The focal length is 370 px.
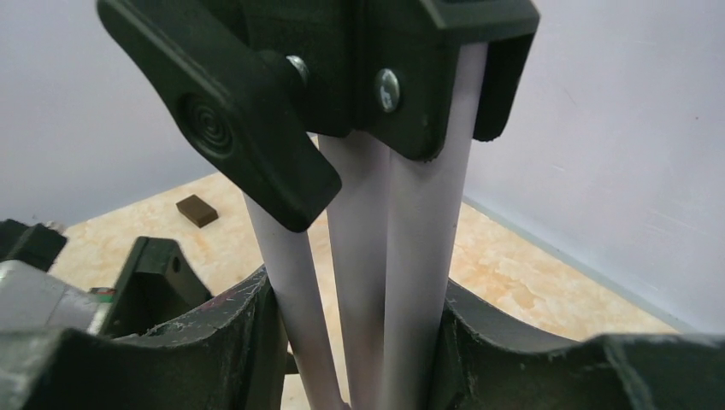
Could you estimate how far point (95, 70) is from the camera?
0.493m

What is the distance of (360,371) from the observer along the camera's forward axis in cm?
12.0

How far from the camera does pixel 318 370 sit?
0.112m

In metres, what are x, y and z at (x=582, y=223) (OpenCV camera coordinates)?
(0.264, 0.019, 0.440)

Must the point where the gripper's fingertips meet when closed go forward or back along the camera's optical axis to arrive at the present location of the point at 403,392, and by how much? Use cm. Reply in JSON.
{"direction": "back", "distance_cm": 4.3}

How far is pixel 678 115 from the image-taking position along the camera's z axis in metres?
0.329

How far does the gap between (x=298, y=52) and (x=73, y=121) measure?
1.948 ft

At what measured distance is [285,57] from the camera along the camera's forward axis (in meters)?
0.066

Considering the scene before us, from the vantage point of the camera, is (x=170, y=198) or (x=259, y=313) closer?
(x=259, y=313)

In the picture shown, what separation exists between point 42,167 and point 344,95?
0.627 meters

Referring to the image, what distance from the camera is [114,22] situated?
5.5cm

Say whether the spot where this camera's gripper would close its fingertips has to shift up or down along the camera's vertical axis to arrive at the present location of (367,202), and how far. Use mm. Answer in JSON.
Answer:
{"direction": "up", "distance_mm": 22}

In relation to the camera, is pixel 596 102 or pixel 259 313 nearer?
pixel 259 313

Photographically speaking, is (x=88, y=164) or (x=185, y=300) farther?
(x=88, y=164)

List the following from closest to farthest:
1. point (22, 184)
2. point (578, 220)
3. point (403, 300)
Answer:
point (403, 300)
point (578, 220)
point (22, 184)

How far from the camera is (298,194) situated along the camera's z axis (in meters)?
0.065

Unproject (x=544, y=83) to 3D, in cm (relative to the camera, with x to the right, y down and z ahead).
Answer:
(20.5, -14.1, 41.5)

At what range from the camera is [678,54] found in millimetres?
314

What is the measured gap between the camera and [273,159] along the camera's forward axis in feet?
0.200

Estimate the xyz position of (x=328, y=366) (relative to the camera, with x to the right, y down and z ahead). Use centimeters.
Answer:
(-1.1, 4.9, 11.4)

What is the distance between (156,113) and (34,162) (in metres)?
0.169

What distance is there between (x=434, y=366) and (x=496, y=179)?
46.4 cm

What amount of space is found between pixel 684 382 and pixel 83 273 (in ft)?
1.803

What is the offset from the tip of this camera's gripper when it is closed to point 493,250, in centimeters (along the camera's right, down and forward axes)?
(16.6, 3.3, 30.7)

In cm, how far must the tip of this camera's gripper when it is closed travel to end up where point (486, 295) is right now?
30.0

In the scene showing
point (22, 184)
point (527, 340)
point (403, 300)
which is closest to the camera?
point (527, 340)

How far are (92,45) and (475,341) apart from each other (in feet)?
1.988
